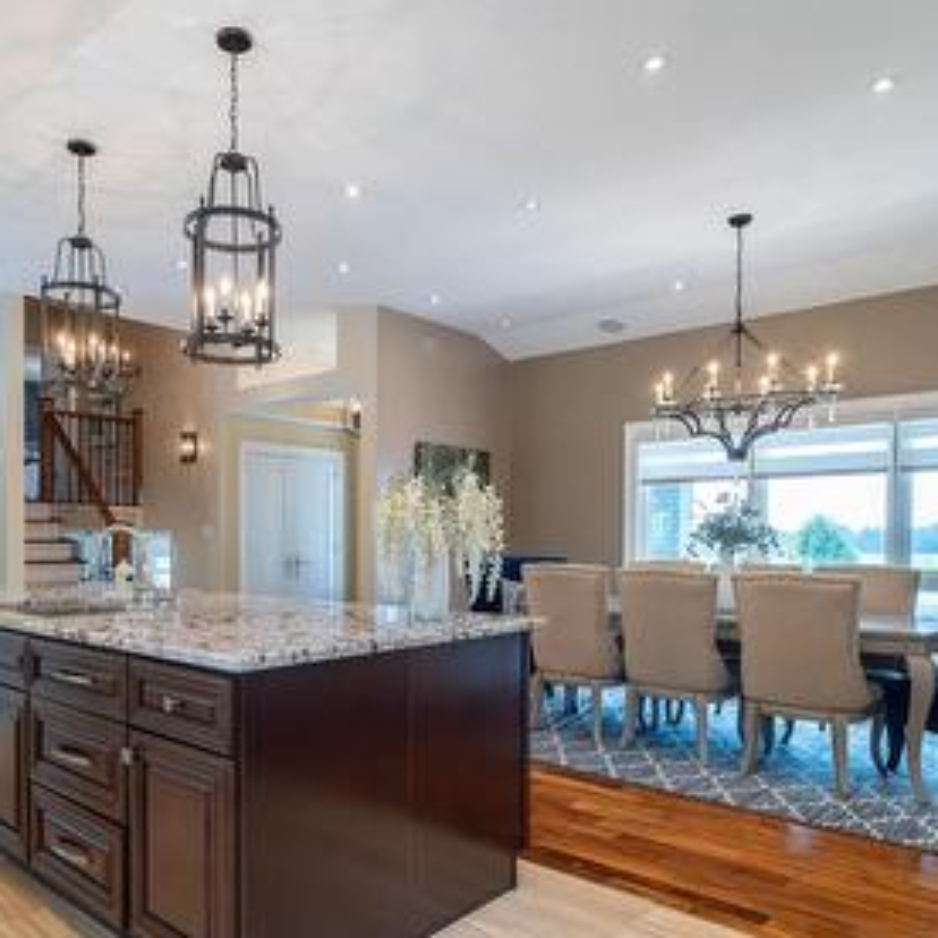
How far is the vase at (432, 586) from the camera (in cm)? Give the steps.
Opposite edges: (430, 553), (429, 619)
True size ≈ 22.4 cm
Size in pixels = √((430 − 429)² + (619 − 553)²) = 66 px
Focal length ≈ 780 px
Distance from the camera = focal length × true size ÷ size in pixels = 780 × 22.4 ÷ 66 = 264.7 cm
